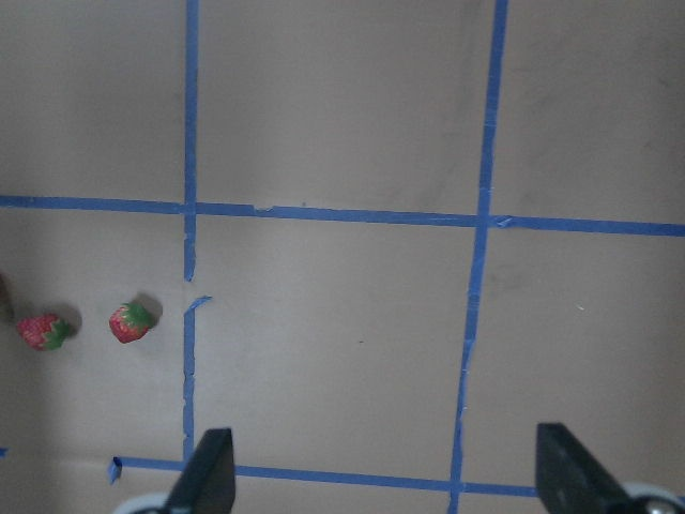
How far is the red strawberry at (132, 321) laterally from where the fingertips are? Left: 191 mm.
please estimate depth for the red strawberry at (132, 321) 412 mm.
